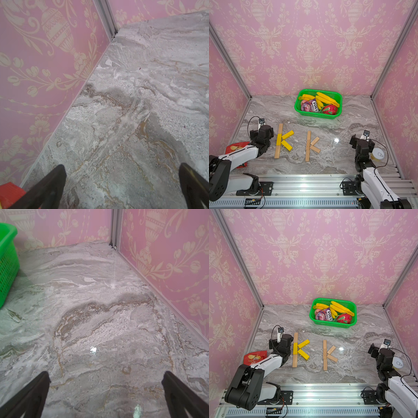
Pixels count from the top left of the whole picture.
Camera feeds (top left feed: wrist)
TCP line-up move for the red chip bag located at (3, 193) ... Left by 17.7 cm and down by 10.5 cm
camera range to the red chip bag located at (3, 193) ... 17.5 cm
